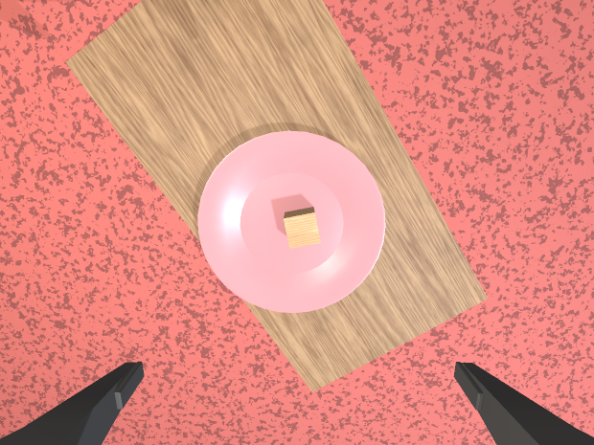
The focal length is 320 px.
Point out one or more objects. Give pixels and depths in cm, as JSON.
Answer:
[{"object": "plate", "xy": [258, 228], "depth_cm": 41.0}, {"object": "block", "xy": [301, 227], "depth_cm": 37.1}]

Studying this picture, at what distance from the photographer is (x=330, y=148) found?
0.373 meters

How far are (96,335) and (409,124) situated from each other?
1.681 feet

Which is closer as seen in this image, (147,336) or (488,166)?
(488,166)

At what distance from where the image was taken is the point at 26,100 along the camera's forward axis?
38.4 cm

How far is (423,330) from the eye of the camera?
446 millimetres

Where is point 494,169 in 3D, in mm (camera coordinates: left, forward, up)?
(-245, 396, 66)

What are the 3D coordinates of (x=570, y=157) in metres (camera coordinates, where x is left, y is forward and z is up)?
(-0.335, 0.391, 0.080)

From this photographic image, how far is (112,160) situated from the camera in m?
0.399

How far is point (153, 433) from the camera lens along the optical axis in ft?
1.628

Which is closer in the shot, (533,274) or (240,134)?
(240,134)

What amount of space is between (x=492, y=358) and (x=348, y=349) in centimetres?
20.9

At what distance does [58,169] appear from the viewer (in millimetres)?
402

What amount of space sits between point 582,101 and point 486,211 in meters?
0.162

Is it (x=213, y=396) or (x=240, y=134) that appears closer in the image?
(x=240, y=134)

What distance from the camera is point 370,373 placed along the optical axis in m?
0.466

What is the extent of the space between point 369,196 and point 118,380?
1.090ft

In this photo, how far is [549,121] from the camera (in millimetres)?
382
